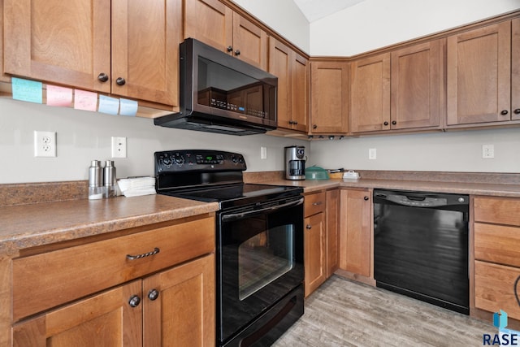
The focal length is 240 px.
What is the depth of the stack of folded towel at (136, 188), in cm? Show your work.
Edges: (118, 188), (155, 184)
Physical size ≈ 20.6 cm
Apparent size = √((155 − 118)² + (188 − 184)²) = 37 px
Depth = focal length × physical size / apparent size = 240 × 20.6 / 37 = 133.6 cm
